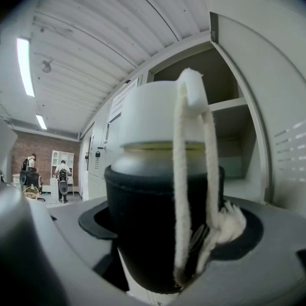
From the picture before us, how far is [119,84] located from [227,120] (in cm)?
189.5

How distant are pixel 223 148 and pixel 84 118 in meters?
3.468

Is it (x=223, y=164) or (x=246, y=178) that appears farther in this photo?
(x=223, y=164)

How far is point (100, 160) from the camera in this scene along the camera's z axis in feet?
1.414

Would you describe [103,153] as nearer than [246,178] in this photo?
No

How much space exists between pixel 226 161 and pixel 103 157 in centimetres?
63.7

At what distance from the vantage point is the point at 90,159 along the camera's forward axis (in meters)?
0.589

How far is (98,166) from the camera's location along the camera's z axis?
1.453 feet

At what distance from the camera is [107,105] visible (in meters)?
0.506

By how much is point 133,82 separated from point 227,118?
0.386 meters

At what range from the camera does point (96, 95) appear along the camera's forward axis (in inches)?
64.39

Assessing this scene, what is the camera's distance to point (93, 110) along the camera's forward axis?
7.022 ft

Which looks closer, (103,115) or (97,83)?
(103,115)

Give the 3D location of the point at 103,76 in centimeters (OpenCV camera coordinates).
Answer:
(-91.6, -131.7, 120.2)

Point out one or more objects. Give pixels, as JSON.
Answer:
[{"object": "white cord", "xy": [181, 197]}, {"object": "white lid", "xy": [152, 116]}]

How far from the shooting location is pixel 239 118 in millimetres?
172

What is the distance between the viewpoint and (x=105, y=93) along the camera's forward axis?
1.616m

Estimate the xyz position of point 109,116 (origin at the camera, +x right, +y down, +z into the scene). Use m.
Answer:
(-0.222, -0.180, 0.422)
